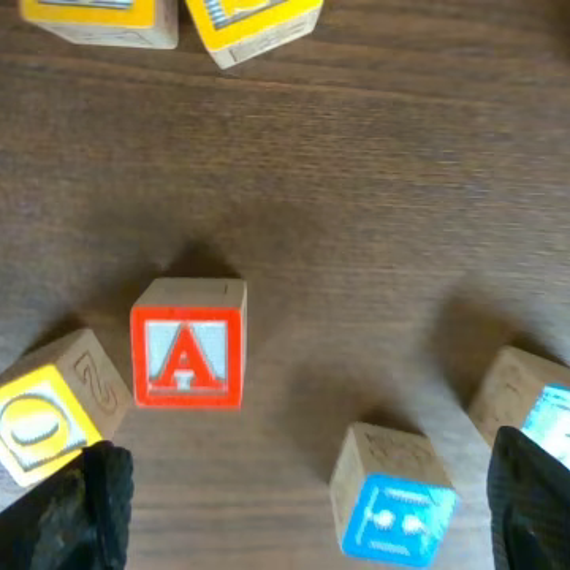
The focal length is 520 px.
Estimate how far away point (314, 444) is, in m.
0.186
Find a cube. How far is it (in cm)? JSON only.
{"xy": [187, 317], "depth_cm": 13.9}
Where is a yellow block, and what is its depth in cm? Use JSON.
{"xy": [244, 26], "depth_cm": 12.1}
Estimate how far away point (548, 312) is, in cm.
17.5
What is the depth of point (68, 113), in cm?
15.3
